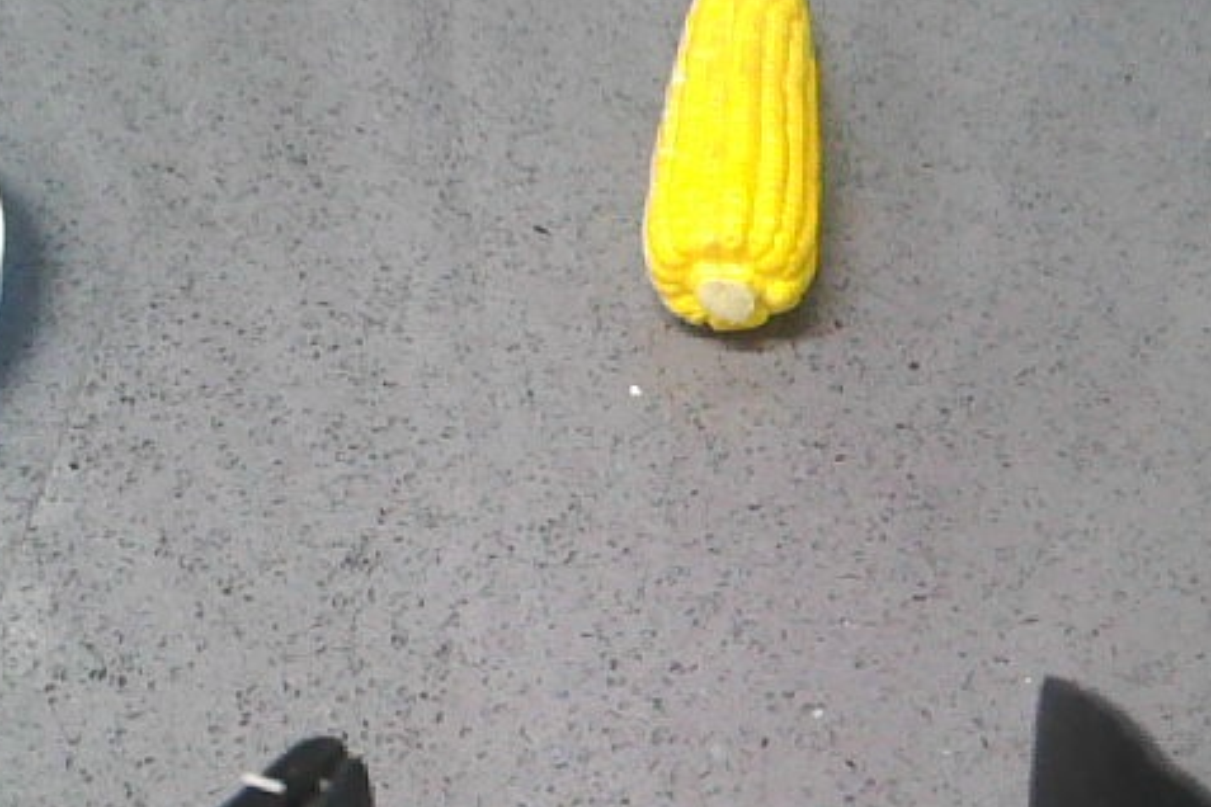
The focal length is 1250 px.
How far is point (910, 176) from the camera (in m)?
0.422
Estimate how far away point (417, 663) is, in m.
0.307
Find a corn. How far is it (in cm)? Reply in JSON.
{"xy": [729, 216], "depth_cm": 34.5}
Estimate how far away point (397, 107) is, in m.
0.436
